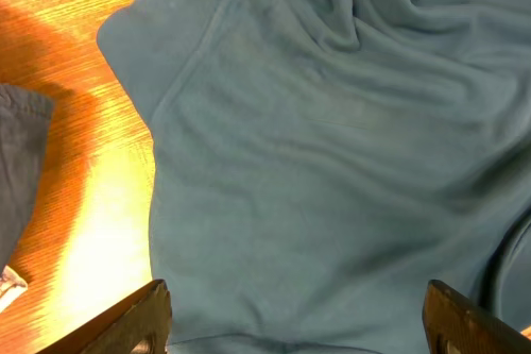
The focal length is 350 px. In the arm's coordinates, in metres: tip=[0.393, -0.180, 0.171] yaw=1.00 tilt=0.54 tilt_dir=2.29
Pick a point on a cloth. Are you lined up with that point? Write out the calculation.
Cloth: at (5, 112)
Where the gripper would land: (260, 229)
Offset right in the picture ≈ -0.152 m
Offset up in the picture ≈ 0.074 m
Picture right, in the arm's axes = (cos(yaw), sin(yaw)) = (cos(1.00), sin(1.00)) = (0.540, 0.841)
Picture up, in the arm's axes = (-sin(yaw), cos(yaw)) = (-0.841, 0.540)
Move = offset right · picture right + offset up · picture up = -0.152 · (0.540, 0.841) + 0.074 · (-0.841, 0.540) = (-0.144, -0.088) m
New position = tip + move = (0.393, -0.180) + (-0.144, -0.088) = (0.249, -0.268) m
Length of the move = √((-0.144)² + (-0.088)²) = 0.169 m
Lined up (within 0.02 m)? 0.169 ≥ 0.02, so no
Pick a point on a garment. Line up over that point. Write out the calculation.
Garment: at (392, 122)
Where the gripper would land: (260, 229)
Offset right in the picture ≈ 0.109 m
Offset up in the picture ≈ 0.090 m
Picture right, in the arm's axes = (cos(yaw), sin(yaw)) = (cos(1.00), sin(1.00)) = (0.540, 0.841)
Picture up, in the arm's axes = (-sin(yaw), cos(yaw)) = (-0.841, 0.540)
Move = offset right · picture right + offset up · picture up = 0.109 · (0.540, 0.841) + 0.090 · (-0.841, 0.540) = (-0.017, 0.140) m
New position = tip + move = (0.393, -0.180) + (-0.017, 0.140) = (0.376, -0.040) m
Length of the move = √((-0.017)² + 0.140²) = 0.141 m
Lined up to begin with (within 0.02 m)? 0.141 ≥ 0.02, so no
